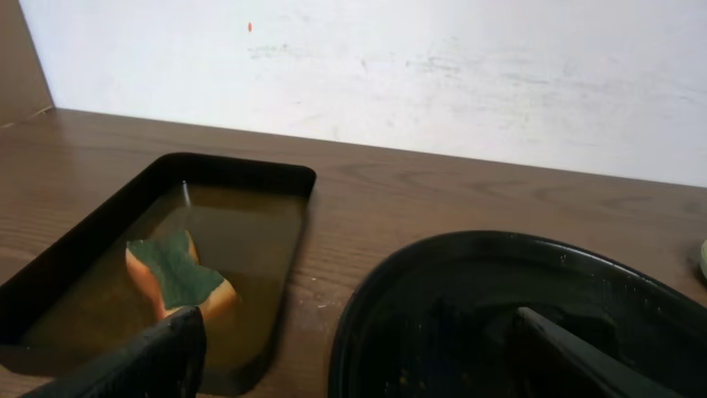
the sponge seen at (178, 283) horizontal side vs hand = Left.
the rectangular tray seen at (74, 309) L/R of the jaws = Left.
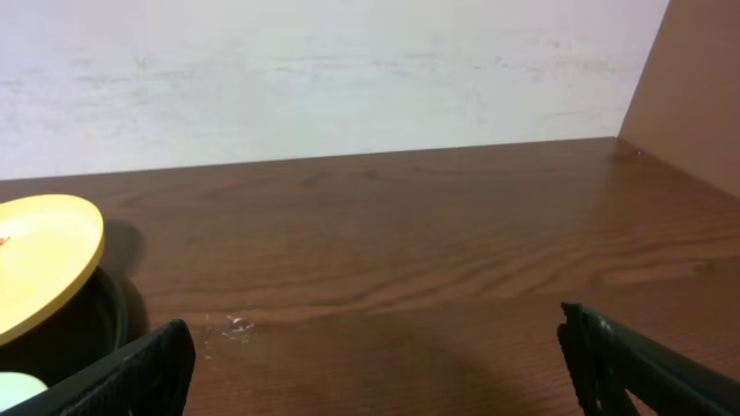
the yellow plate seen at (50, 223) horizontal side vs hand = Left.
